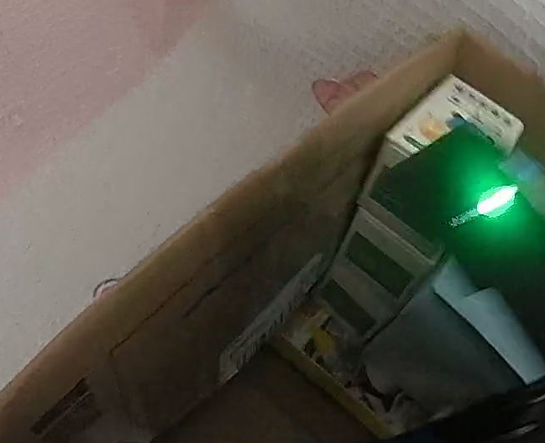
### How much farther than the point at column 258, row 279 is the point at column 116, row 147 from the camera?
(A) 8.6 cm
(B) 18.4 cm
B

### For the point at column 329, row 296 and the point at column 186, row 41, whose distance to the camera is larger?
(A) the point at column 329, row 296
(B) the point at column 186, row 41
B

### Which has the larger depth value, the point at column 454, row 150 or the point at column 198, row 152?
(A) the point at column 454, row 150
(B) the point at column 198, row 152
B

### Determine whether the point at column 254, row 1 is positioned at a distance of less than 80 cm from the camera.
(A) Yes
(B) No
A

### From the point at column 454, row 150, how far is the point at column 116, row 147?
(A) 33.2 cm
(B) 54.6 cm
A

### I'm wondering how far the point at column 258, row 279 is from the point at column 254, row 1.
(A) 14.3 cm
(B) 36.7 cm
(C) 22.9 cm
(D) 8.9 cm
C

